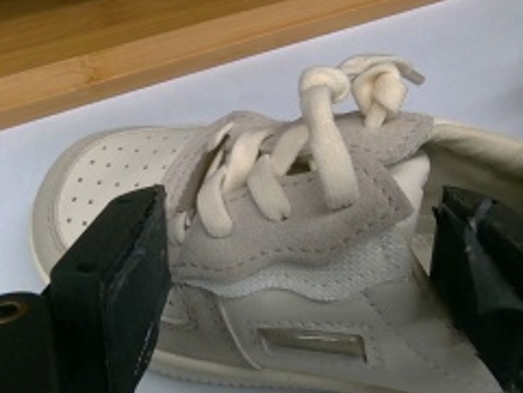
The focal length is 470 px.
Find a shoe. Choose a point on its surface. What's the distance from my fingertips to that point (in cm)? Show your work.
Where the fingertips would meet: at (302, 229), depth ~ 11.4 cm
Shoe: at (302, 311), depth ~ 9.7 cm
Ahead = object depth - fingertip depth = 9.7 - 11.4 = -1.7 cm
Right of the fingertips ~ -0.1 cm
Down from the fingertips ~ 1.6 cm
Total distance = sqrt(ahead**2 + right**2 + down**2) = sqrt((-1.7)**2 + (-0.1)**2 + 1.6**2) = 2.3 cm
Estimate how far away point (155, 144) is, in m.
0.14
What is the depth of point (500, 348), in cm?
7.6
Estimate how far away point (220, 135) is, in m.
0.11
